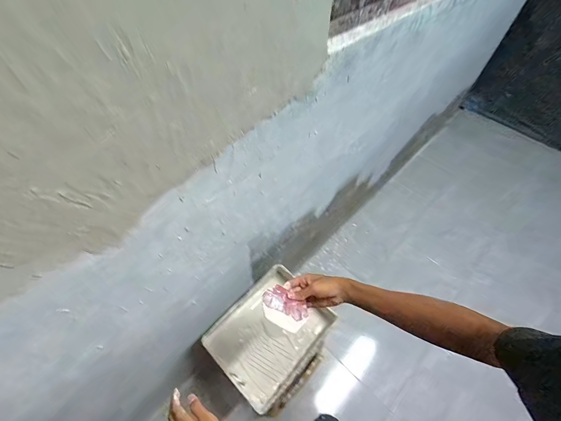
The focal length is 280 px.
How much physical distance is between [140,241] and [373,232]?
1.367 meters

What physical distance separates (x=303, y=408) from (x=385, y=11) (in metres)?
1.430

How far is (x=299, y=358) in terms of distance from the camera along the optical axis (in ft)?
2.776

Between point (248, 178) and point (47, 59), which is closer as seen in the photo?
point (47, 59)

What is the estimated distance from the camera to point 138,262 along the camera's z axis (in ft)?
1.715

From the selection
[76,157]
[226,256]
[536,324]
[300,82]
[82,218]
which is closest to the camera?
[76,157]

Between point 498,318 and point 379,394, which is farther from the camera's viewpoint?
point 498,318

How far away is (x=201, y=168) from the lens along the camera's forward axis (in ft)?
1.577

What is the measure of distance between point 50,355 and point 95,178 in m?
0.366

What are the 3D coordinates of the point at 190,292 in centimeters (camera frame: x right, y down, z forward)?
(-23.8, 21.7, 73.4)

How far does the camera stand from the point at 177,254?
1.949 ft

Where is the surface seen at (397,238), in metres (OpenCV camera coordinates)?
(0.680, 0.161, 1.609)

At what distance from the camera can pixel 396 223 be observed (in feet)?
5.455

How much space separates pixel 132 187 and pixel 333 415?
4.188 feet

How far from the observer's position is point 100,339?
0.567m

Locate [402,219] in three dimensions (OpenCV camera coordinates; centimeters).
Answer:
(74.8, 5.6, 169.1)

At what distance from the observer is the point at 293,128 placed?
0.598 meters

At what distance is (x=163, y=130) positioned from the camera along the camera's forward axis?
38.0cm

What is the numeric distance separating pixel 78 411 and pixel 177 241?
514 mm

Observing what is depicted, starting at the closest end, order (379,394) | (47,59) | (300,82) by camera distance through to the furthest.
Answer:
(47,59)
(300,82)
(379,394)

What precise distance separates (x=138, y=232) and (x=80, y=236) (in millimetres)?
91

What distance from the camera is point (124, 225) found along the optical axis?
437 millimetres

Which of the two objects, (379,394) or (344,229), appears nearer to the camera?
(379,394)
